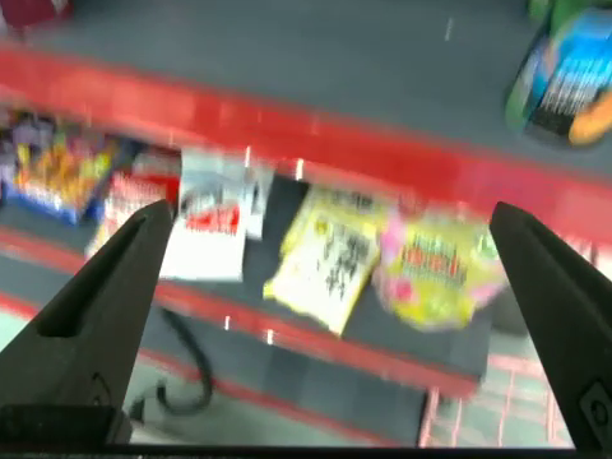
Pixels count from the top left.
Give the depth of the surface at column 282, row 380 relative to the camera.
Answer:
37.8 inches
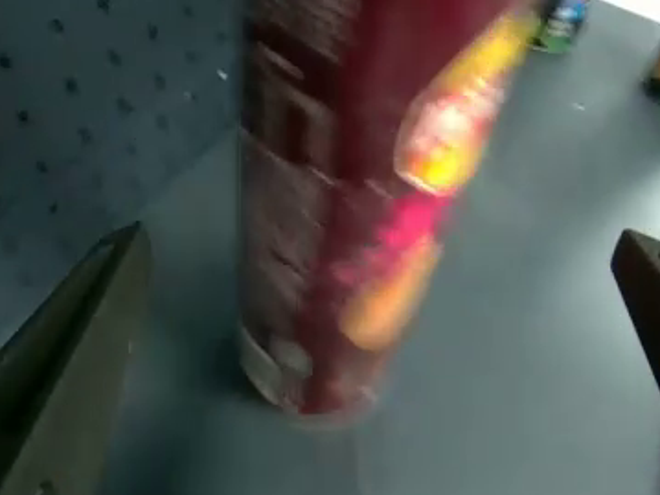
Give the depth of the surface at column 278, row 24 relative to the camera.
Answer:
5.0 inches
